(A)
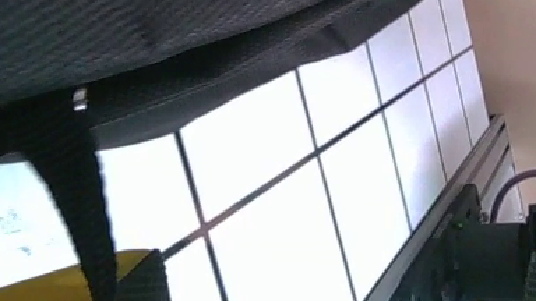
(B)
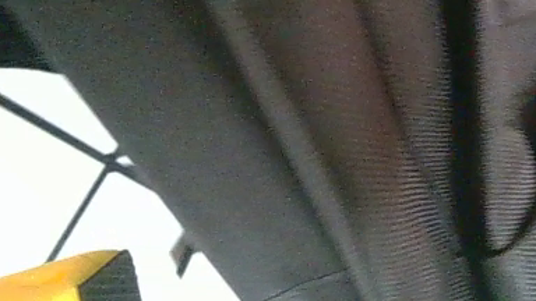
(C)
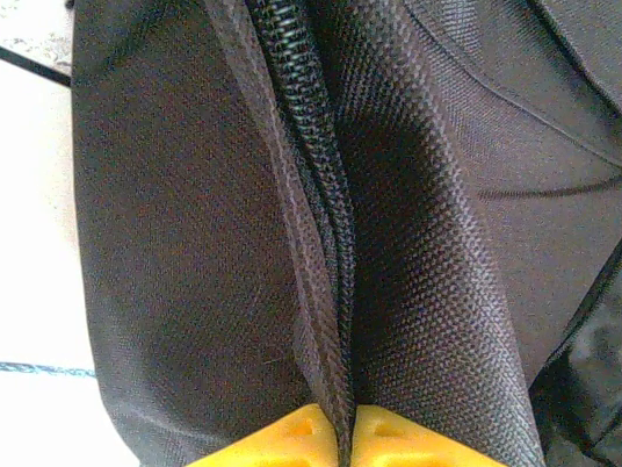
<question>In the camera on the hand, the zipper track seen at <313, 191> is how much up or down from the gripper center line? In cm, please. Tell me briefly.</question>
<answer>Target offset 4.5 centimeters up.</answer>
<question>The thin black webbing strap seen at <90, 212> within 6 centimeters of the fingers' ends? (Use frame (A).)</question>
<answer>Yep</answer>
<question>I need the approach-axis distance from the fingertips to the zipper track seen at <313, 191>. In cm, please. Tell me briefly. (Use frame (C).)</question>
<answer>Something like 1.9 centimeters.</answer>
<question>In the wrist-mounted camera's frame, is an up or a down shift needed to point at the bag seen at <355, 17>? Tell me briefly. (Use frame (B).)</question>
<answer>Nudge it up.</answer>
